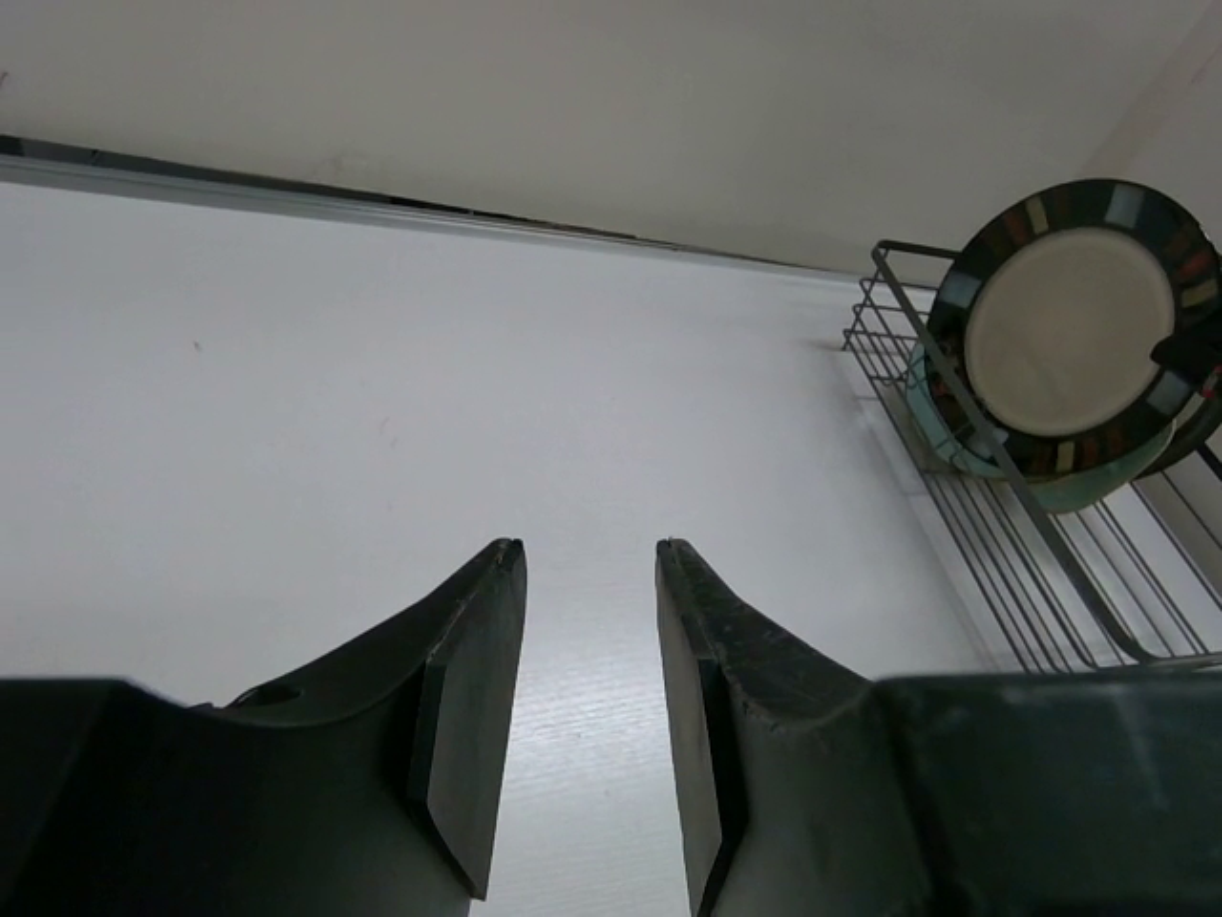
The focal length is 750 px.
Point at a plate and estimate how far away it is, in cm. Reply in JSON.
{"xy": [1051, 314], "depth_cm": 61.8}
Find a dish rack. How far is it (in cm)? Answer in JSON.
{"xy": [1083, 591], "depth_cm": 50.0}
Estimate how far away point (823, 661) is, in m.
0.085
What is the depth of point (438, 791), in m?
0.082
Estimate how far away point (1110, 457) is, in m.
0.570
